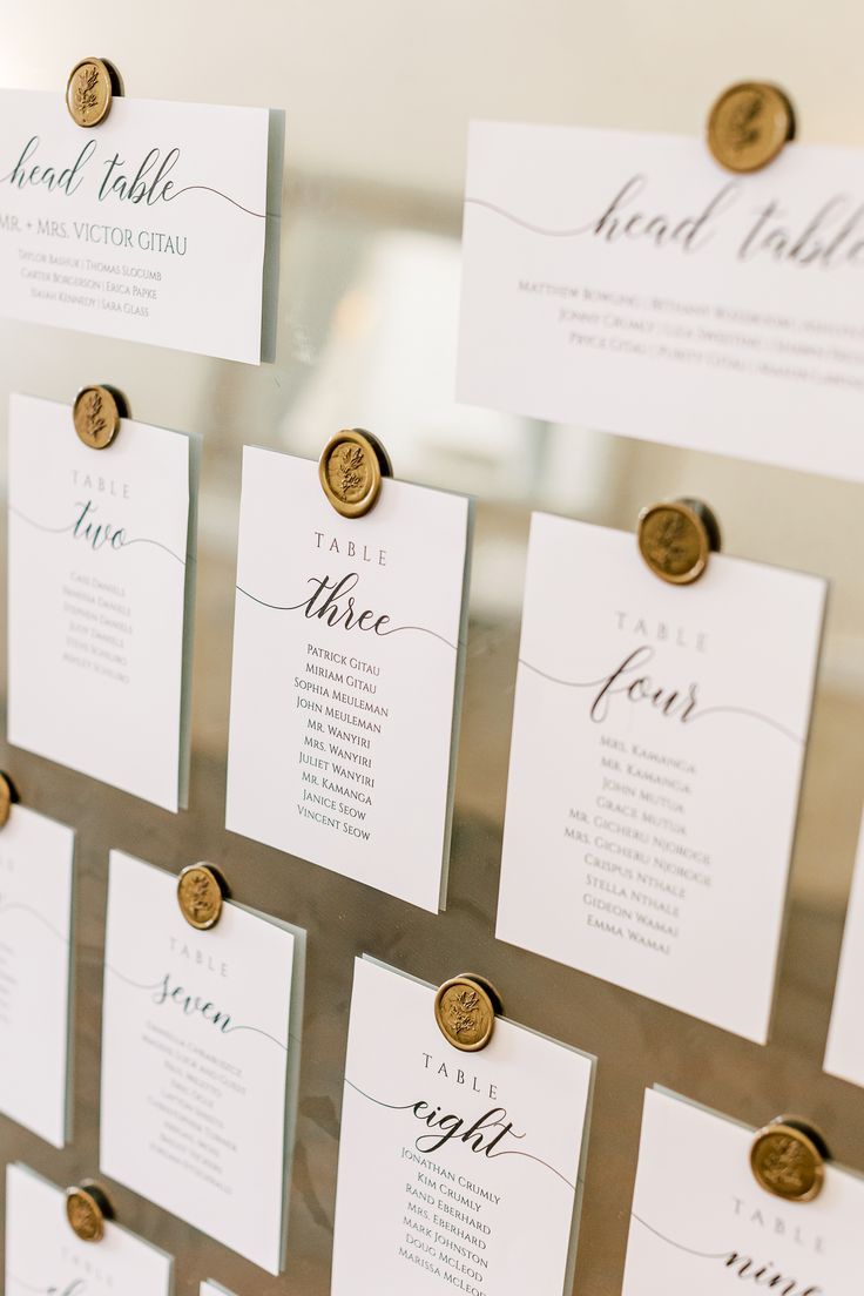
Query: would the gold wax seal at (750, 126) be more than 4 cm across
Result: no
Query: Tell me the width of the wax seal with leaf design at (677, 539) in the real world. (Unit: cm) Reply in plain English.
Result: I'd put it at 2.6 cm.
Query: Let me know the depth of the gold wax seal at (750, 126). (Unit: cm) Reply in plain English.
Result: I'd say 61.0 cm.
